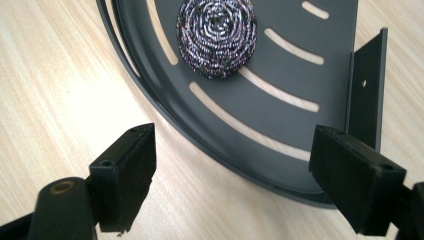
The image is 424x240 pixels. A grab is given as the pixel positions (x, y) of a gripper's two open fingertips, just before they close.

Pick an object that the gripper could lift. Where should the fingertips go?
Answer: [[327, 36], [395, 83]]

